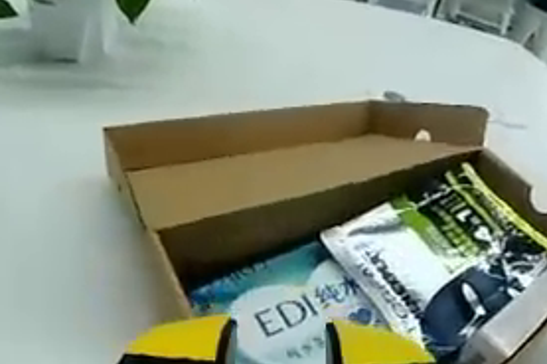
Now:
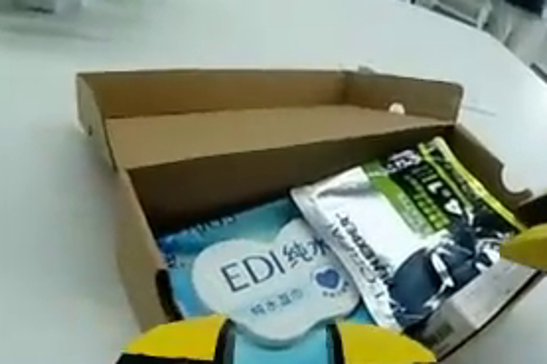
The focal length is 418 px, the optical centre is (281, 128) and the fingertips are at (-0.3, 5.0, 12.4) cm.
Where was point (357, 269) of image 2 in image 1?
[389, 306]
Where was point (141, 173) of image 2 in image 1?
[169, 231]
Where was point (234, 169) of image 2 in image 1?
[262, 215]
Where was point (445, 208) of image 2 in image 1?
[474, 236]
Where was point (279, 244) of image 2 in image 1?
[311, 287]
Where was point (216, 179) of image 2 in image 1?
[245, 226]
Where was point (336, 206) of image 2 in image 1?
[366, 245]
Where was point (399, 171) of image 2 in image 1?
[428, 202]
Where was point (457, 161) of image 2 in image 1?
[485, 186]
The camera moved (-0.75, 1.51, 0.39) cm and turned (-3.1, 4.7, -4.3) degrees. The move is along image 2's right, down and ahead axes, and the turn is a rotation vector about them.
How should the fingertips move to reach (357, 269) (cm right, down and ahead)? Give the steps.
In image 1: (389, 306)
Lens distortion: too large to triangulate
Estimated depth ~ 24.1 cm
Right of the camera ~ 4.6 cm
Down from the camera ~ 8.5 cm
From the fingertips = (right, down, depth) - fingertips = (4.6, 8.5, 24.1) - (-0.3, 5.0, 12.4) = (4.9, 3.5, 11.7) cm
Between the fingers? no
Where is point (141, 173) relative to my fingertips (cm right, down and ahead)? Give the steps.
In image 1: (169, 231)
Lens distortion: too large to triangulate
Estimated depth ~ 20.3 cm
Right of the camera ~ -7.2 cm
Down from the camera ~ 2.3 cm
From the fingertips = (right, down, depth) - fingertips = (-7.2, 2.3, 20.3) - (-0.3, 5.0, 12.4) = (-6.9, -2.7, 7.9) cm
Between the fingers? no
